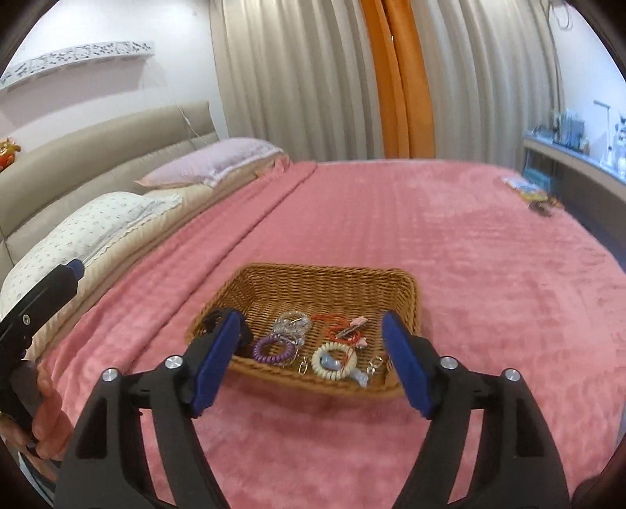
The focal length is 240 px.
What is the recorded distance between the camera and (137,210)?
566mm

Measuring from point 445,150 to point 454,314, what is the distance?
69.55 inches

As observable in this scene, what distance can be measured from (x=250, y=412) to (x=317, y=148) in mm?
1943

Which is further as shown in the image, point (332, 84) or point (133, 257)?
point (332, 84)

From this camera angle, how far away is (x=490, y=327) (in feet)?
0.862

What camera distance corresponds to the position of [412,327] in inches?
9.31

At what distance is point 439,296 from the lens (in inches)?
13.36

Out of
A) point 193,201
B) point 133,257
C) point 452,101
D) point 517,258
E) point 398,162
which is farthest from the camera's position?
point 452,101

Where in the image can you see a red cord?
[337, 329]

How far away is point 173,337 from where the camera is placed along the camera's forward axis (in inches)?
13.83

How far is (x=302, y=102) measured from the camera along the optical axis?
167.4cm

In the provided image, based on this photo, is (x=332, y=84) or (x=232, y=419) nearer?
(x=232, y=419)

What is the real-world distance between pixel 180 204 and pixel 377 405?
2.433 ft

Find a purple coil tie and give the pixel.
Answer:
(272, 349)

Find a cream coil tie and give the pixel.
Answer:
[333, 360]

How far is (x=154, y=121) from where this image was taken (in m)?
1.029

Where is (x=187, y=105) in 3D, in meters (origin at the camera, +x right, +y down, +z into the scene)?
(-0.845, -1.012, 1.253)

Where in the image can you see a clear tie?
[292,325]

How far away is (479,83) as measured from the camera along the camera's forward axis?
45.49 inches

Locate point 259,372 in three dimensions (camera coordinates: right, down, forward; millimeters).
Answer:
(-54, 122, 226)

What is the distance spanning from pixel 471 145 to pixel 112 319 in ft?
7.335

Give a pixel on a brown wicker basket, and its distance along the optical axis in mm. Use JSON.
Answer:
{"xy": [325, 272], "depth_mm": 358}

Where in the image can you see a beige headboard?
(98,149)
